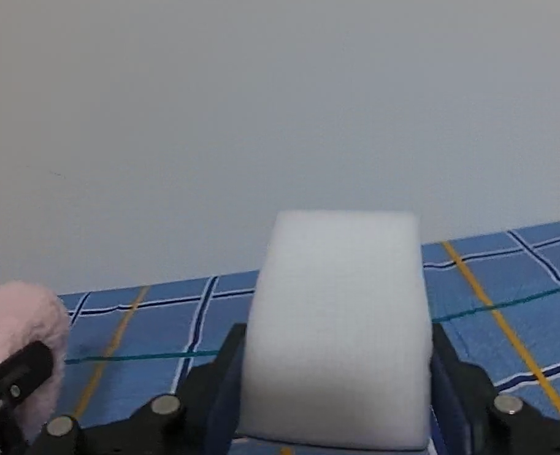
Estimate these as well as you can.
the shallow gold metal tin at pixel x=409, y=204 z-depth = Not found.
the white sponge block at pixel x=339, y=333 z-depth = 10.8 centimetres.
